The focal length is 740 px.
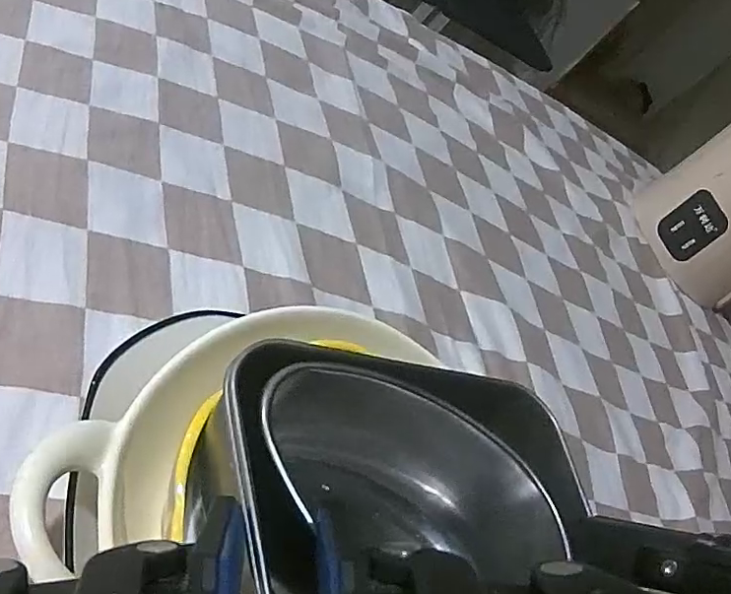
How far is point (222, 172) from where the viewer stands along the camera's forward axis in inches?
14.47

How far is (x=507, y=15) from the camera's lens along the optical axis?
202.7cm

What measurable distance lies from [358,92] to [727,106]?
9.063 ft

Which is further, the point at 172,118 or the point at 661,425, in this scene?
the point at 661,425

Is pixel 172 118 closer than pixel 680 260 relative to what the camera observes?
Yes

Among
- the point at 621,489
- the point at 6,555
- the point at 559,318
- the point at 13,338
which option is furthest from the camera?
the point at 559,318

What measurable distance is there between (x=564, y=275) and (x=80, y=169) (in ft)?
1.18

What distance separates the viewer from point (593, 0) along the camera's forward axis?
89.71 inches

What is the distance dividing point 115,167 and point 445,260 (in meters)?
0.21

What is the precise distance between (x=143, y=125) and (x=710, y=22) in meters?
2.99

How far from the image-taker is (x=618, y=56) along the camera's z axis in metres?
2.87

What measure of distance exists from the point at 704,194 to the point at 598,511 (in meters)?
0.38

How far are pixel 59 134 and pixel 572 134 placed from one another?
0.54 m

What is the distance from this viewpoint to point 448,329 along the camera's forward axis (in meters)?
0.41

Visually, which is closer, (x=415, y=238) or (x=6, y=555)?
(x=6, y=555)

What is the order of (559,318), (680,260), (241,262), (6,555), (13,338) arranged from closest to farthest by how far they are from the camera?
(6,555) < (13,338) < (241,262) < (559,318) < (680,260)

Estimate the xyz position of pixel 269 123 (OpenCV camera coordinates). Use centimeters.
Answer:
(-5.4, -10.1, 41.6)

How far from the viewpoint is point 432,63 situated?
23.45 inches

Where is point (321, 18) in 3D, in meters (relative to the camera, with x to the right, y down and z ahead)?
(-0.029, -0.210, 0.527)

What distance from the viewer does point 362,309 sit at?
0.37 meters

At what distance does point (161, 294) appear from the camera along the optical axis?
0.30 metres

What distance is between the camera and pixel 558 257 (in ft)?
1.79

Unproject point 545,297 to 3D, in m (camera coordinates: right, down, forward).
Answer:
(0.124, 0.000, 0.499)
